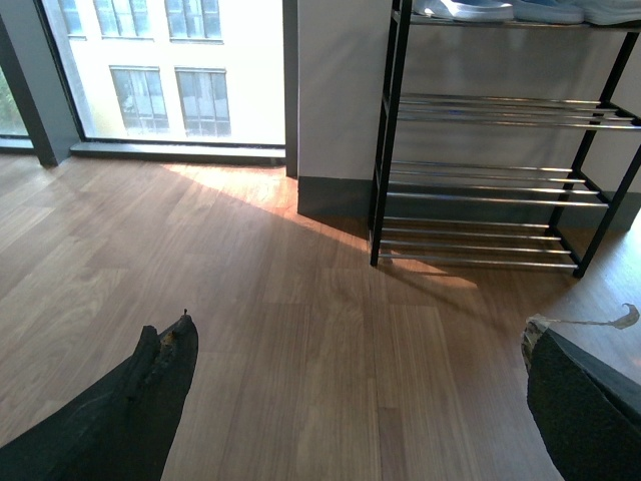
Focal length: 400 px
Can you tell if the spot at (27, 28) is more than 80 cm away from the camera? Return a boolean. True
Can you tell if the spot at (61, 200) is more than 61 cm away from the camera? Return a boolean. True
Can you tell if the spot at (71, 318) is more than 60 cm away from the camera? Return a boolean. True
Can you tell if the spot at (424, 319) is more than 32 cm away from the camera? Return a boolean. True
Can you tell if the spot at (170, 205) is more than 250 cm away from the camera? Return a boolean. False
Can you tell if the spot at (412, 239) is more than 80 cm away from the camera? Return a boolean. True
